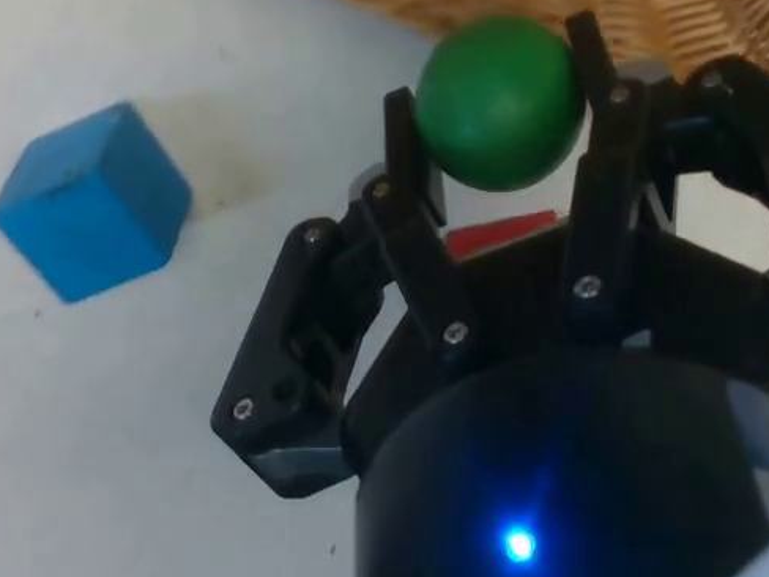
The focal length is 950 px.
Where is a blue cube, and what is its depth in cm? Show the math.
Position in the image: (93, 201)
Endpoints: (24, 255), (166, 155)
Apparent size = √((166 - 24)² + (255 - 155)²) = 174 px
True size ≈ 6.7 cm
Distance from the camera = focal length × true size / apparent size = 950 × 6.7 / 174 = 36.6 cm
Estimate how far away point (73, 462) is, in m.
0.520
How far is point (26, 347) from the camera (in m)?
0.468
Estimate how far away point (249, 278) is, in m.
0.437
